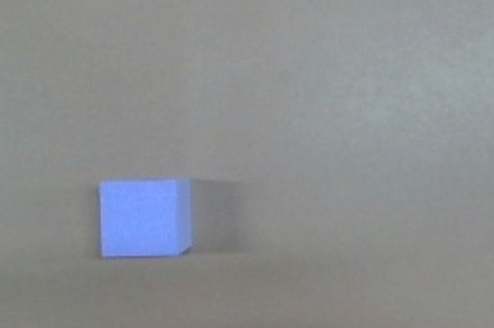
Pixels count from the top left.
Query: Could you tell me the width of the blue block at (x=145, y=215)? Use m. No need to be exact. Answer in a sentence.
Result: The blue block at (x=145, y=215) is approximately 0.07 m in width.
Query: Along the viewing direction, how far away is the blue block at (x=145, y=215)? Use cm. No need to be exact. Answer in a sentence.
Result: Seen from the camera, the blue block at (x=145, y=215) lies at a depth of 58 cm.
